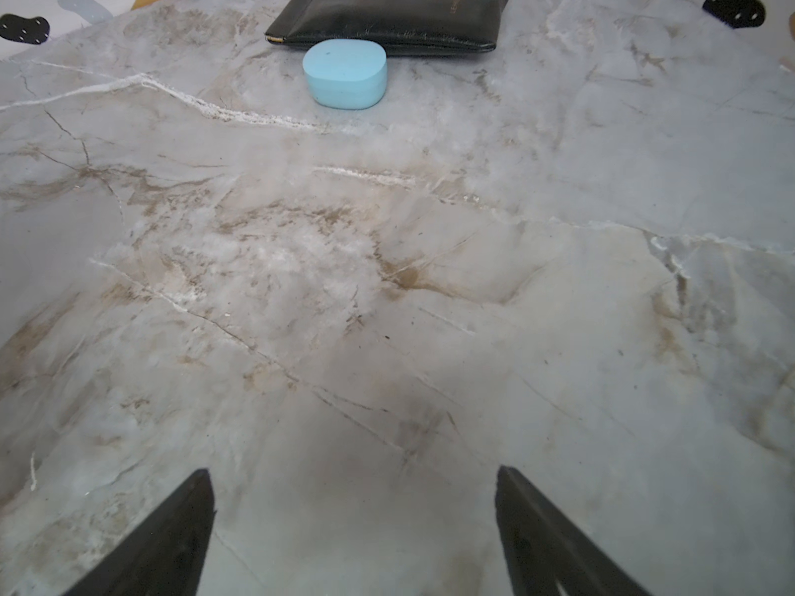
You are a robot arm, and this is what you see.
The black case located at (418,28) sideways from the fingers: how far? (Unit: cm) A rough figure will do. right by 4 centimeters
How far forward along the tool axis does the black case located at (418,28) sit relative to the gripper's fingertips? (Unit: cm) A rough figure will do. roughly 22 centimeters
